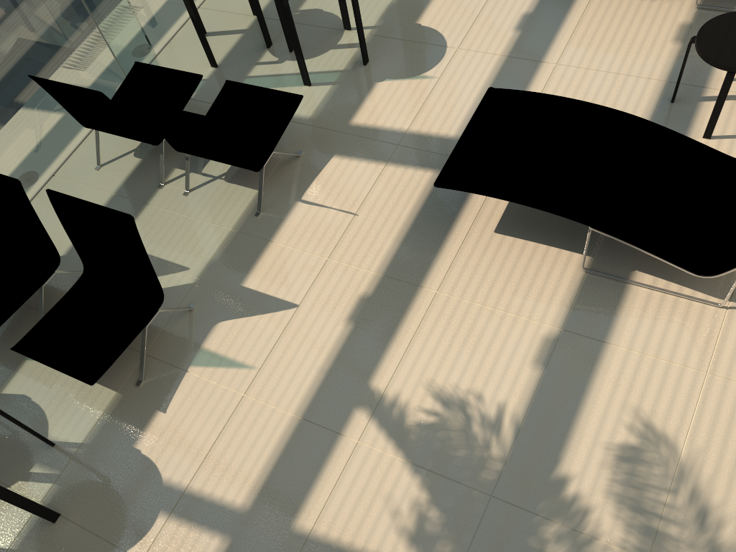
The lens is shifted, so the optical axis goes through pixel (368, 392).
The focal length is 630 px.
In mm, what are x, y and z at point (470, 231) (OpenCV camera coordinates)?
(691, -1085, 4227)

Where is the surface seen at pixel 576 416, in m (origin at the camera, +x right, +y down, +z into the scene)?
(1.17, 0.13, 3.51)

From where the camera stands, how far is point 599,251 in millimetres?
3982

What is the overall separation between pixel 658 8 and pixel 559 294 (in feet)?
9.29

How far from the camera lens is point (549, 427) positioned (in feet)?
11.5

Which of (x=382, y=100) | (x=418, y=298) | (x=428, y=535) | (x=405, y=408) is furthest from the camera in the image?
(x=382, y=100)

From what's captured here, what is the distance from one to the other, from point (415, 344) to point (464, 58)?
269cm

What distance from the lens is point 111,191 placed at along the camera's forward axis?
5.02 m

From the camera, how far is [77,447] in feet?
13.0

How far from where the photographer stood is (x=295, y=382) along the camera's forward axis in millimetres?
3918

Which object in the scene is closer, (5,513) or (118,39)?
(5,513)

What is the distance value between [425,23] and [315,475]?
13.4 ft

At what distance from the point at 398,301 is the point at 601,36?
284 cm

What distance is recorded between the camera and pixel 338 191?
4600 mm

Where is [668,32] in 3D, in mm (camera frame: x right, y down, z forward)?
(2292, -2743, 4775)

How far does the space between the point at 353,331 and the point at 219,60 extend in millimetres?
3242

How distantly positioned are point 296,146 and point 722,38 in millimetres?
2964

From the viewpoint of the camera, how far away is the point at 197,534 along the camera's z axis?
357 cm

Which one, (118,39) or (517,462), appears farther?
(118,39)

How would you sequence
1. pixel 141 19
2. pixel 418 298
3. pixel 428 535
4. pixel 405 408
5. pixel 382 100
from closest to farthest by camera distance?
1. pixel 428 535
2. pixel 405 408
3. pixel 418 298
4. pixel 382 100
5. pixel 141 19

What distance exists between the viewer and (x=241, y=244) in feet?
14.9

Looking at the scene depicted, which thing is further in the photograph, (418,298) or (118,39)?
(118,39)

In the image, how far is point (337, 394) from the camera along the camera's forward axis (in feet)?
12.6
